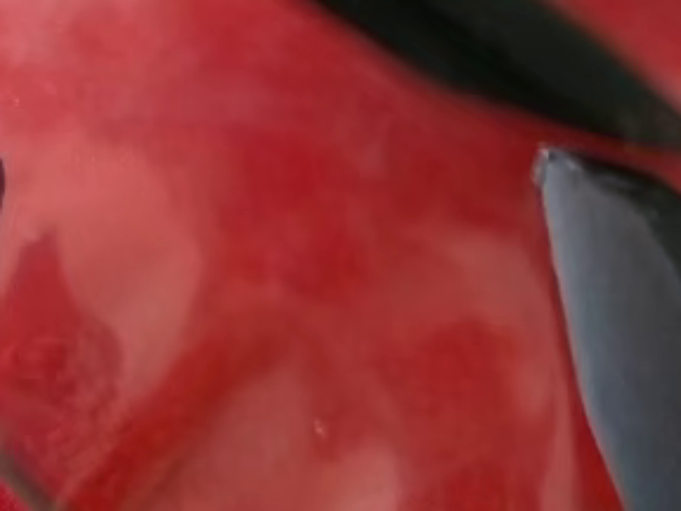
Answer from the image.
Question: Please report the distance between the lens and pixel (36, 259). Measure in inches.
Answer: 5.9in.

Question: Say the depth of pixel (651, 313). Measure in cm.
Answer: 9.9cm.

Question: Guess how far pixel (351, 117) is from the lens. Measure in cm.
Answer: 15.3cm.

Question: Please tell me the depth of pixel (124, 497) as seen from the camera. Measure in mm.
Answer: 143mm.

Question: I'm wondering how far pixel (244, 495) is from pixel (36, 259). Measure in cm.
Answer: 5.0cm.

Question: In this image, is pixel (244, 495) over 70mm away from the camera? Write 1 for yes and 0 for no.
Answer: 1

